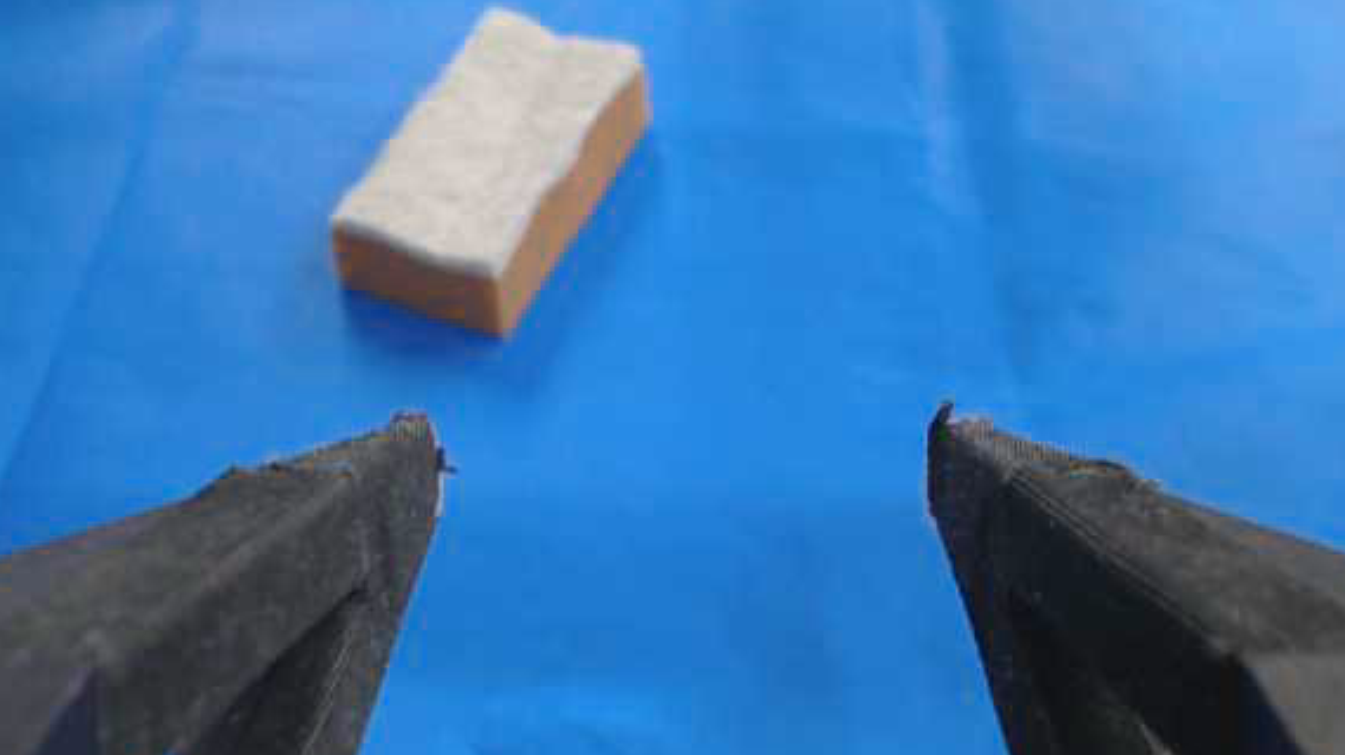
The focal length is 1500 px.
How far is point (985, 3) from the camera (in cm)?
54.2
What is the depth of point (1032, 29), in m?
0.532
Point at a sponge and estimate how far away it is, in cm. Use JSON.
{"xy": [494, 168], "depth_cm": 44.0}
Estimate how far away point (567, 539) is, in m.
0.391
